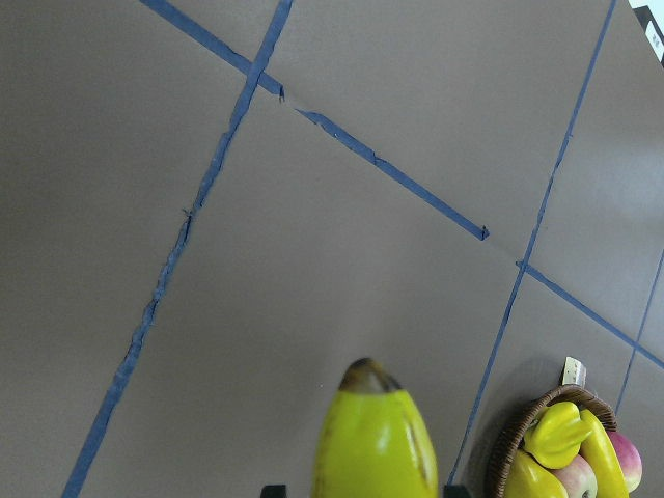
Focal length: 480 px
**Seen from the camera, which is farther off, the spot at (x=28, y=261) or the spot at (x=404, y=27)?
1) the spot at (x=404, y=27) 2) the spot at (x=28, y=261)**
1

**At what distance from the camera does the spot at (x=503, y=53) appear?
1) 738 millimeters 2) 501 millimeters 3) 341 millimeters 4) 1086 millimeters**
2

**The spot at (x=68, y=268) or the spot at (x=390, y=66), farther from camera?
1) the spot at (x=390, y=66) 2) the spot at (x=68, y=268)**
1

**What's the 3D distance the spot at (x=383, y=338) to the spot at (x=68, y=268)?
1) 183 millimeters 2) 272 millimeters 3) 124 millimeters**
2

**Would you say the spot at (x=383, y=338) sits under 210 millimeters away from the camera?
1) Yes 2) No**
2

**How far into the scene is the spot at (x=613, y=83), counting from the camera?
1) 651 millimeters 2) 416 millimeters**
1

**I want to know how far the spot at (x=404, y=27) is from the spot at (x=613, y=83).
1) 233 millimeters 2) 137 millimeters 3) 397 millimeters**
3

